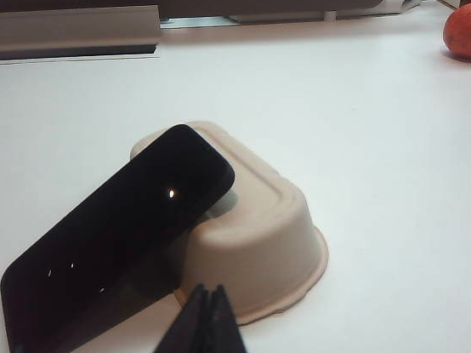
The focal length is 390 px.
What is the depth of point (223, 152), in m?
0.301
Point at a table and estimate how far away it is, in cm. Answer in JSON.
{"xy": [353, 100], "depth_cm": 47.7}
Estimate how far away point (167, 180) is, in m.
0.251
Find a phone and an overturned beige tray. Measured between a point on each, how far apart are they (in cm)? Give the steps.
Phone: pixel (115, 236), depth ≈ 23.3 cm
Overturned beige tray: pixel (259, 236), depth ≈ 22.8 cm
Difference in the image plane ≈ 8.7 cm
Depth difference = 23.3 − 22.8 = 0.5 cm
Distance = √(difference in the image plane² + depth difference²) = √(8.7² + 0.5²) = 8.7 cm
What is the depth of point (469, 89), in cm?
49.1
